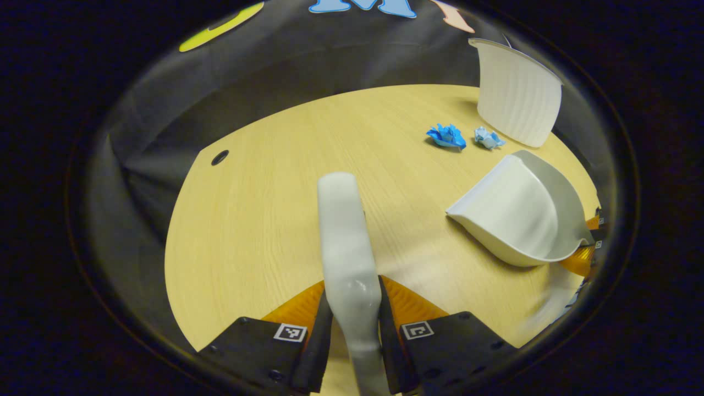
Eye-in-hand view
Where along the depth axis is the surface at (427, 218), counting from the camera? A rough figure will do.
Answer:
approximately 18 cm
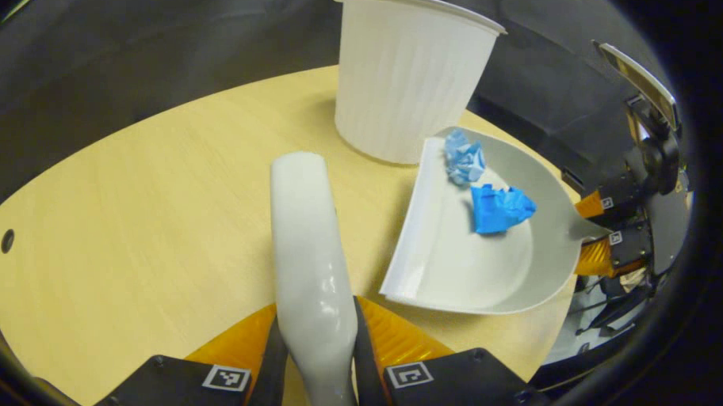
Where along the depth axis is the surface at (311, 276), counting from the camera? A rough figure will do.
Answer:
approximately 11 cm
